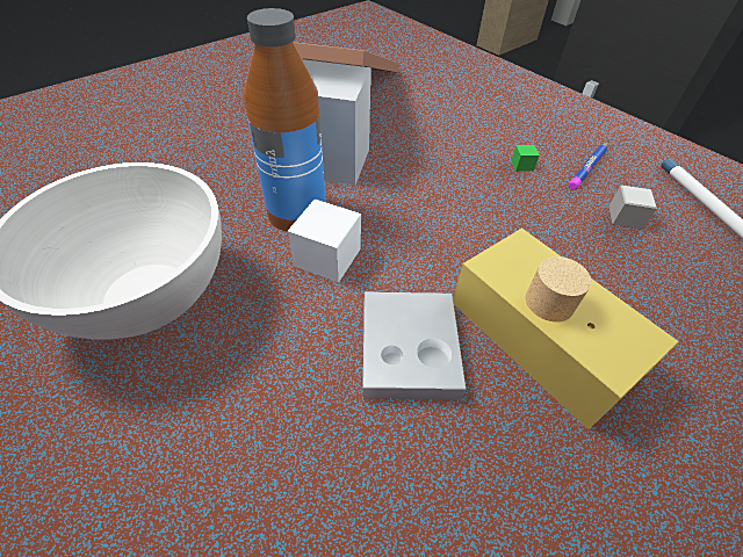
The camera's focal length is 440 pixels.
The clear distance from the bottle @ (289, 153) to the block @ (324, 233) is 1.0 cm.
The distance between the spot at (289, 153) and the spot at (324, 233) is 6.6 cm.
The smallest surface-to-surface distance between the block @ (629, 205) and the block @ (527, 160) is 8.2 cm.
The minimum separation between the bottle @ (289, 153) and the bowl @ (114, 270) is 4.9 cm.
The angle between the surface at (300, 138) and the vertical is 0°.
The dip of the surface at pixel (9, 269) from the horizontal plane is 79°.
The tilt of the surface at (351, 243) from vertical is 0°.
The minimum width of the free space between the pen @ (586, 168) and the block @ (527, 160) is 3.8 cm.
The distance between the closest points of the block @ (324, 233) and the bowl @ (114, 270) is 4.8 cm.
